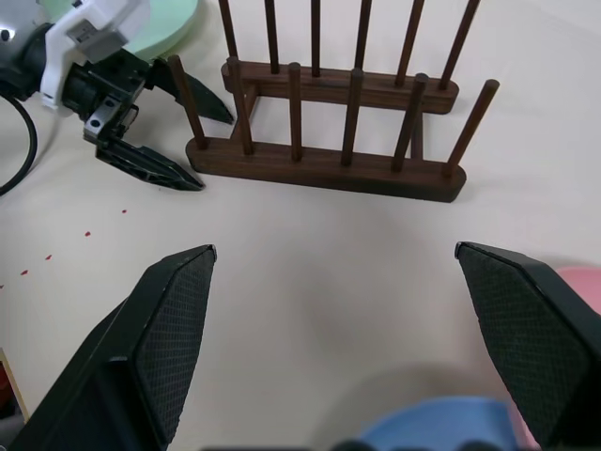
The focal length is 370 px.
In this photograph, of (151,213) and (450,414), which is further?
(151,213)

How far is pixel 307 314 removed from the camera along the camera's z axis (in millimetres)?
225

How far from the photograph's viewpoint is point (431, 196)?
25.9cm

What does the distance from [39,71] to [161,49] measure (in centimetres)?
14.7

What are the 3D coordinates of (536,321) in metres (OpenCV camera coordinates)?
(0.046, 0.019, 0.071)

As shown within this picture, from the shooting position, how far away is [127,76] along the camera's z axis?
0.246m

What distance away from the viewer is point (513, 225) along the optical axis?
251 millimetres

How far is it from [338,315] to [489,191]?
14.4cm

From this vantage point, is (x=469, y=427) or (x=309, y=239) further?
(x=309, y=239)

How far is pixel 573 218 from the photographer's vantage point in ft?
0.829

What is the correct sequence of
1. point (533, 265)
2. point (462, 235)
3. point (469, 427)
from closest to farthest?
point (533, 265), point (469, 427), point (462, 235)

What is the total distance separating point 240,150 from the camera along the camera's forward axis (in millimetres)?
273

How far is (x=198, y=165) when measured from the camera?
0.910 feet

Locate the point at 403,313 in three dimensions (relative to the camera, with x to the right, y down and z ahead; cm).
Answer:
(6.5, 5.3, 22.4)

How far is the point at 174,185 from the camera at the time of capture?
0.269 metres

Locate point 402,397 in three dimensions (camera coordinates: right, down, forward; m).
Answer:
(0.058, 0.094, 0.200)

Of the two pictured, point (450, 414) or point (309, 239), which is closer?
point (450, 414)

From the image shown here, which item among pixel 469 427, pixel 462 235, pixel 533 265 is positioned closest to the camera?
pixel 533 265

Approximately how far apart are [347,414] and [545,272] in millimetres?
154

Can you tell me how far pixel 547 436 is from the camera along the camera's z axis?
67mm

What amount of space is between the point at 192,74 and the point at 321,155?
159mm

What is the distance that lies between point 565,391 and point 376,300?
166 mm

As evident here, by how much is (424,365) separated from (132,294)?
184 mm
